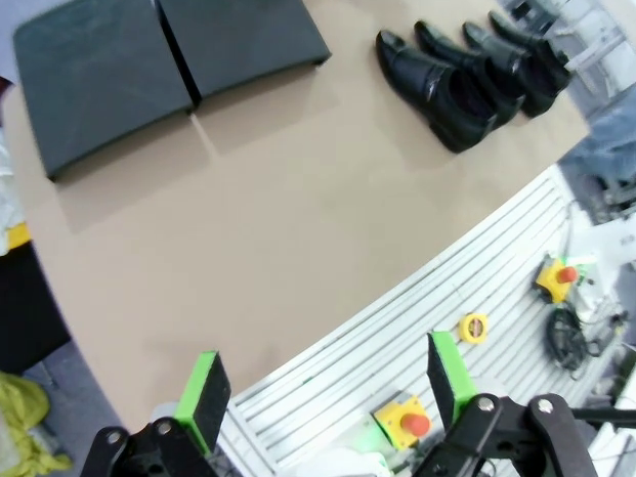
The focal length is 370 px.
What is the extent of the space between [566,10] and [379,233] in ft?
12.68

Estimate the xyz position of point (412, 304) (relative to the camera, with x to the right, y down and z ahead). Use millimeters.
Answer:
(178, 125, 683)

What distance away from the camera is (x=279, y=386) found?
1.924 ft

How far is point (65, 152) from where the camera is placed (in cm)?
38.1

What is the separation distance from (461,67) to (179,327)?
2.107 feet

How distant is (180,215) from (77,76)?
24.3 centimetres

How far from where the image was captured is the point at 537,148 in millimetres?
699

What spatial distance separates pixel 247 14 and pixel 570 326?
37.42 inches

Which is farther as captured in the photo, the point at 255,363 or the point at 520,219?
the point at 520,219

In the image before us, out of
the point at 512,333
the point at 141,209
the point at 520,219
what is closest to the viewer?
the point at 141,209

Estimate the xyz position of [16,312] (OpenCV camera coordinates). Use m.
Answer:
(-0.782, 0.188, 0.725)

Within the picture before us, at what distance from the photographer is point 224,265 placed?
47.1 centimetres

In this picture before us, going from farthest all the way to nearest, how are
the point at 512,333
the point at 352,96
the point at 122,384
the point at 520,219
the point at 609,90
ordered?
the point at 609,90 > the point at 520,219 > the point at 512,333 > the point at 352,96 > the point at 122,384

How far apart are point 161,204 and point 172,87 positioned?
156mm

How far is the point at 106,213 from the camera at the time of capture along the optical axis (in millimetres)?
442

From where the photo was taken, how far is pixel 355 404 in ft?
1.99

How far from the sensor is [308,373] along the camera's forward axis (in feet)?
1.98

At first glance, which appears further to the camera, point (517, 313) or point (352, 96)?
point (517, 313)

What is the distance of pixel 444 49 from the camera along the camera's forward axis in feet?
2.06

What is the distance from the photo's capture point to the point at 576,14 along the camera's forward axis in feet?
8.30

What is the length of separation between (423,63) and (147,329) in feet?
1.92

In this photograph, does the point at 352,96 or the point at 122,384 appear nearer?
the point at 122,384

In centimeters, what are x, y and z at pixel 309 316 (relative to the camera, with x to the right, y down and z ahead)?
(-1.1, 10.3, 48.5)
